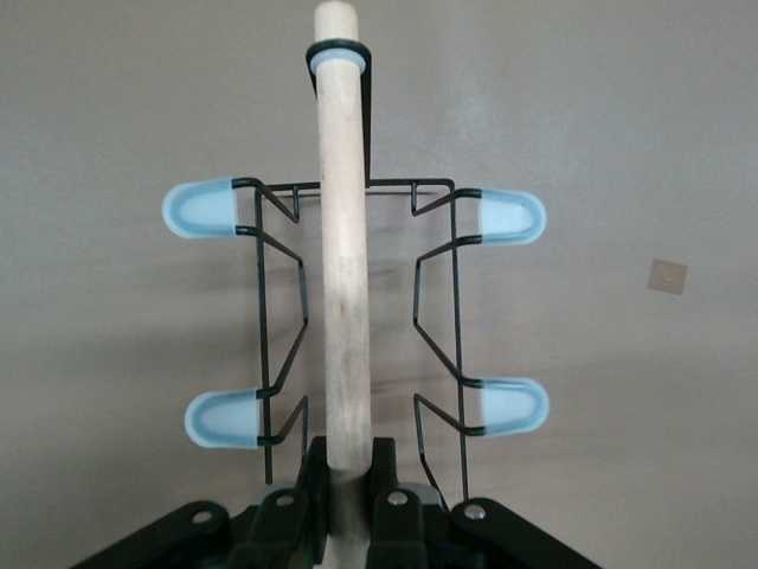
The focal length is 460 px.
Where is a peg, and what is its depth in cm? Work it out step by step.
Position in the image: (345, 261)
Opposite edges: (325, 309), (367, 308)
Span in pixels = sqrt((367 - 325)**2 + (309 - 308)**2) = 42 px
True span ~ 1.3 cm
Depth = focal length * true span / span in pixels = 460 * 1.3 / 42 = 14.2 cm
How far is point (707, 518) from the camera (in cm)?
37.3
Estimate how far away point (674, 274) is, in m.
0.352
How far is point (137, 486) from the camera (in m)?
0.336
